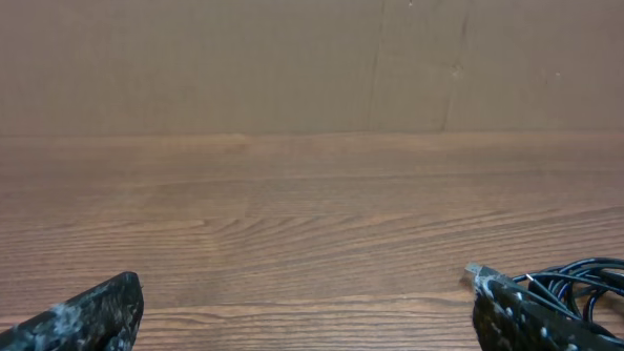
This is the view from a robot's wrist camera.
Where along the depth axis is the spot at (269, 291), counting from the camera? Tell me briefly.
Measured from the camera, the spot at (269, 291) is 31.0 cm away.
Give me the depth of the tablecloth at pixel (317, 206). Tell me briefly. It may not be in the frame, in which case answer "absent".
absent
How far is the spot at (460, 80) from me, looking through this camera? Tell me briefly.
The distance between the lens and the spot at (460, 80) is 60.7 cm.
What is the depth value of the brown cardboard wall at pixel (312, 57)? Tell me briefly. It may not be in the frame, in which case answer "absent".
The camera sees the brown cardboard wall at pixel (312, 57) at a depth of 56.6 cm.
